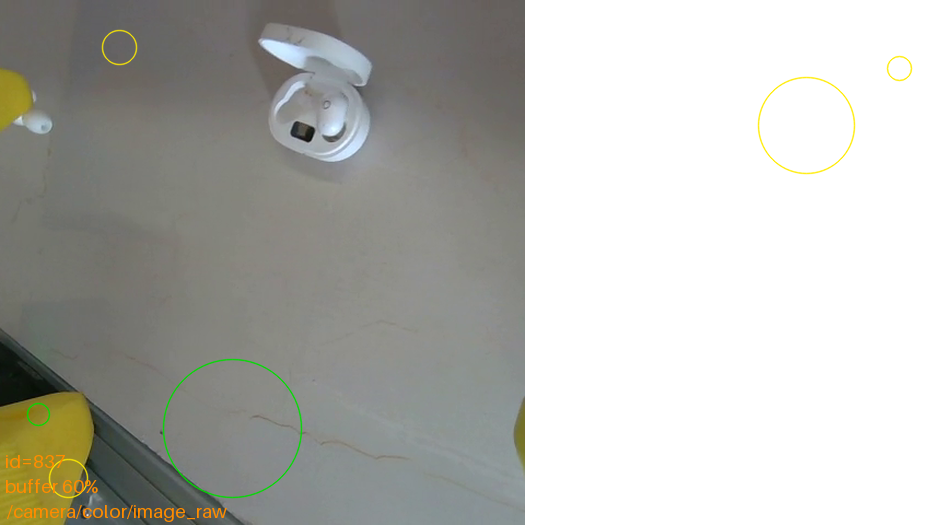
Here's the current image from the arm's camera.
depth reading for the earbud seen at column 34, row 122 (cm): 26.2
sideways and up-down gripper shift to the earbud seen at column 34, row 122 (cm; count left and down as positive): (16.5, -3.1)
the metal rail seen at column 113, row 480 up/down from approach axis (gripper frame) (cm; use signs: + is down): 22.7
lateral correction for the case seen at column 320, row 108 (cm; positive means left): -0.9
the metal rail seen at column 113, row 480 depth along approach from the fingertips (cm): 14.9
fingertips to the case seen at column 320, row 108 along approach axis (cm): 15.7
